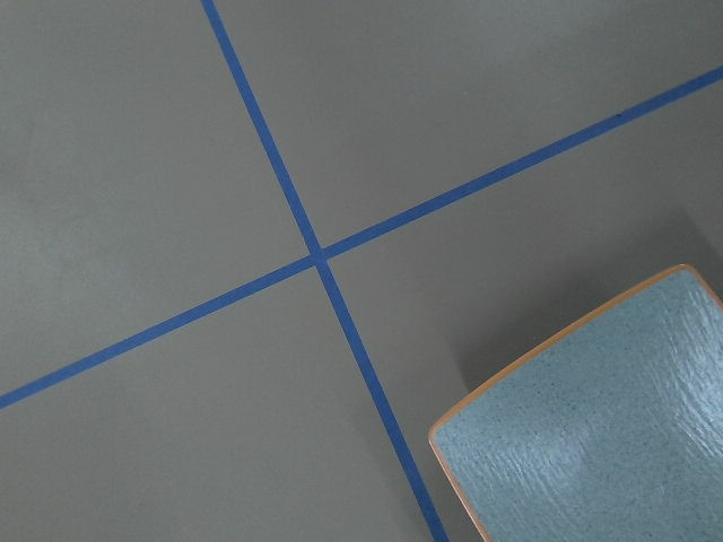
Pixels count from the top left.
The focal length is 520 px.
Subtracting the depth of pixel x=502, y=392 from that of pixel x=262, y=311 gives 3.3 inches.
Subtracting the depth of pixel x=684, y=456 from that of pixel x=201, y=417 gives 2.9 inches.
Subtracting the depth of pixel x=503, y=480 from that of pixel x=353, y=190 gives 3.7 inches.
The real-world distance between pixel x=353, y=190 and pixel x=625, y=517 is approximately 12.1 inches.
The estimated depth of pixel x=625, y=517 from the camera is 13.6 inches.
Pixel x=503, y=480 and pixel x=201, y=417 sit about 9.2 inches from each other.
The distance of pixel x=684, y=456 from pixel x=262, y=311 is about 12.6 inches.
